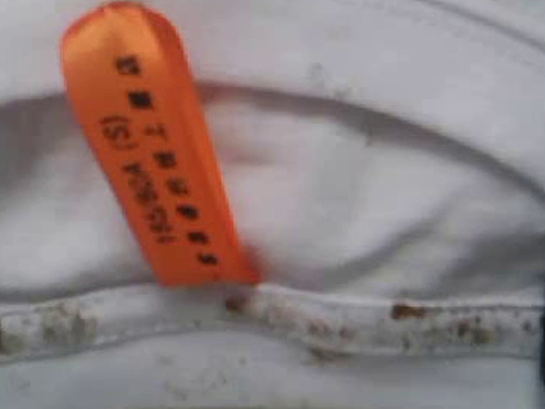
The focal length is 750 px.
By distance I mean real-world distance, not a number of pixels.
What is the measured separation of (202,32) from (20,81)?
26 millimetres

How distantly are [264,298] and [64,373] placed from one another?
0.122 feet

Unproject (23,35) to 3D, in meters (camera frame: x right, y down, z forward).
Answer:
(-0.034, -0.023, 0.101)

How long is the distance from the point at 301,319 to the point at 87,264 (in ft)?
0.115

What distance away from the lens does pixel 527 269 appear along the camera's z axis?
123 mm

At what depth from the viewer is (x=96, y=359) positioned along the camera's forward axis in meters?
0.129

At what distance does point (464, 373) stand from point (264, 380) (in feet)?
0.110

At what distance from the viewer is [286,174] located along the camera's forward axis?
0.372 feet

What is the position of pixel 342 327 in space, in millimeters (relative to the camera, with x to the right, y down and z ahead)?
(11, 19, 123)

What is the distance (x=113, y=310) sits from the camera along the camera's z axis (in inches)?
4.88

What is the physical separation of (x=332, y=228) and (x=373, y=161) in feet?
0.039

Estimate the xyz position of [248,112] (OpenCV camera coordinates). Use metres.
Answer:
(-0.004, -0.014, 0.110)

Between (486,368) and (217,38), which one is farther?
(486,368)

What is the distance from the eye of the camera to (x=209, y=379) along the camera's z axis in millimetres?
131

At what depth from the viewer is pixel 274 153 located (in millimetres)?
113

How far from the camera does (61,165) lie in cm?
11.4

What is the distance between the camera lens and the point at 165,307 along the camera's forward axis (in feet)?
0.406

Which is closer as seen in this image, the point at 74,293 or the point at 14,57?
the point at 14,57

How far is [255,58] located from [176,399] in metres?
0.062

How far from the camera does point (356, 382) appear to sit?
0.431 ft
